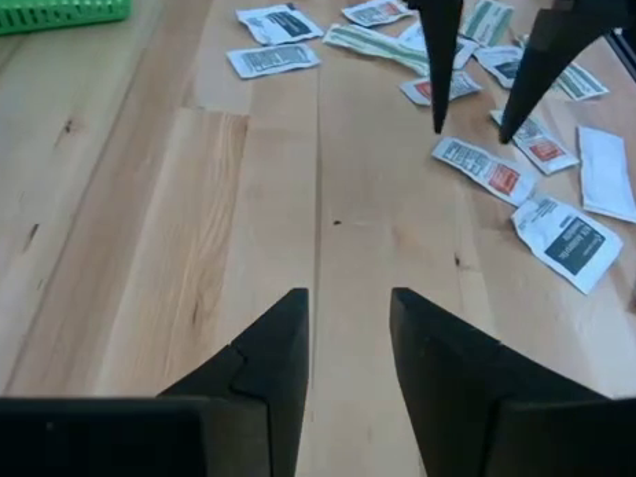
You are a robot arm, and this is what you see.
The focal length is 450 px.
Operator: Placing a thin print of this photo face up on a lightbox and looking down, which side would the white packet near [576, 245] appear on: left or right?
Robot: right
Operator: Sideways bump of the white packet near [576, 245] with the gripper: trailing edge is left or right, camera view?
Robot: left
